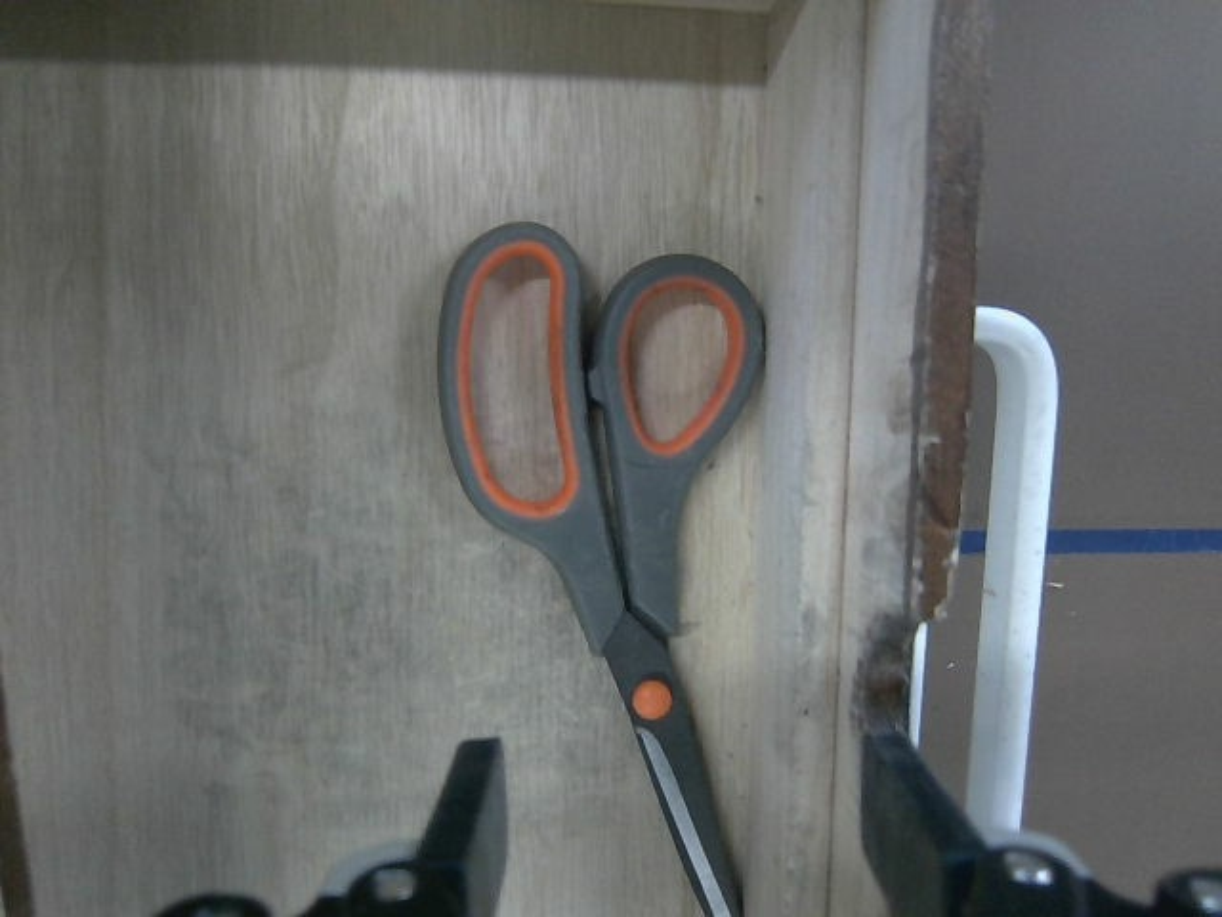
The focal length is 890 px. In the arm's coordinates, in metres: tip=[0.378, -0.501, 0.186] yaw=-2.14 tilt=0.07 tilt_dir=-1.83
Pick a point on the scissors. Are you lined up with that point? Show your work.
Scissors: pixel (617, 562)
Where the gripper would land: (647, 674)
Offset right in the image ≈ -0.007 m
Offset up in the image ≈ 0.030 m
Image right, in the arm's axes = (cos(yaw), sin(yaw)) = (cos(-2.14), sin(-2.14)) = (-0.539, -0.842)
Image up, in the arm's axes = (-sin(yaw), cos(yaw)) = (0.842, -0.539)
Move = offset right · image right + offset up · image up = -0.007 · (-0.539, -0.842) + 0.030 · (0.842, -0.539) = (0.029, -0.010) m
New position = tip + move = (0.378, -0.501) + (0.029, -0.010) = (0.407, -0.511) m
Distance to move = √(0.029² + (-0.010)²) = 0.031 m
Lined up (within 0.02 m)? 0.031 ≥ 0.02, so no
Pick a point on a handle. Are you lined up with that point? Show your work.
Handle: pixel (562, 524)
Where the gripper would land: (647, 674)
Offset right in the image ≈ -0.020 m
Offset up in the image ≈ 0.039 m
Image right, in the arm's axes = (cos(yaw), sin(yaw)) = (cos(-2.14), sin(-2.14)) = (-0.539, -0.842)
Image up, in the arm's axes = (-sin(yaw), cos(yaw)) = (0.842, -0.539)
Move = offset right · image right + offset up · image up = -0.020 · (-0.539, -0.842) + 0.039 · (0.842, -0.539) = (0.044, -0.004) m
New position = tip + move = (0.378, -0.501) + (0.044, -0.004) = (0.422, -0.505) m
Distance to move = √(0.044² + (-0.004)²) = 0.044 m
Lined up (within 0.02 m)? 0.044 ≥ 0.02, so no
